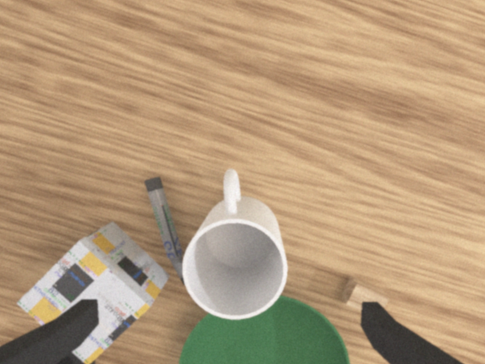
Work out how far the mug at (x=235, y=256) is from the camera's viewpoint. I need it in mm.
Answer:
Approximately 402 mm.
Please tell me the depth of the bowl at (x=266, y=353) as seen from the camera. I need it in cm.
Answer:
Approximately 41.6 cm.
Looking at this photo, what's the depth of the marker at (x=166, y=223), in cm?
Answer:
Approximately 38.7 cm.
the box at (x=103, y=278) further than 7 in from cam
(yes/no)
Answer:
Yes.
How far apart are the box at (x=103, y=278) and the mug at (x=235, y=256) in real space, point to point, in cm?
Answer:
Approximately 14.2 cm.
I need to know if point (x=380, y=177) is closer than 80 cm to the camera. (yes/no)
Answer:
Yes.
